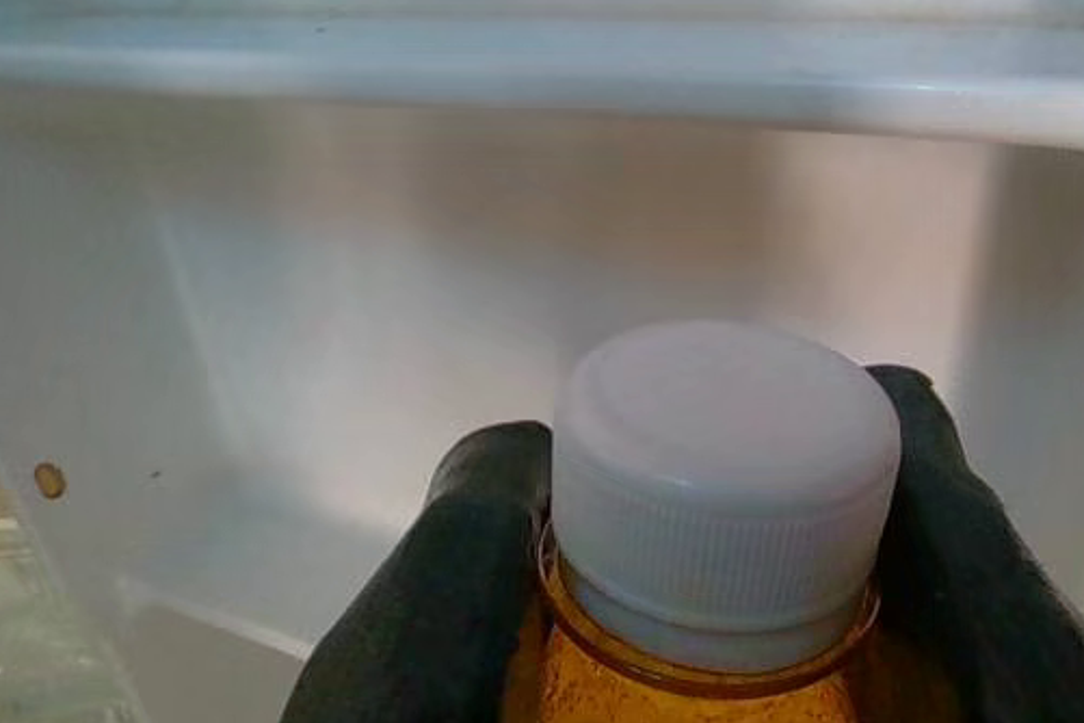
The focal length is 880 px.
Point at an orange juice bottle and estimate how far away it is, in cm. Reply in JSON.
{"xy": [725, 462], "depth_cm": 6.3}
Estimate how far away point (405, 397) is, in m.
0.285
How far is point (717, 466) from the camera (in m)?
0.063
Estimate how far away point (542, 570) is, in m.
0.071
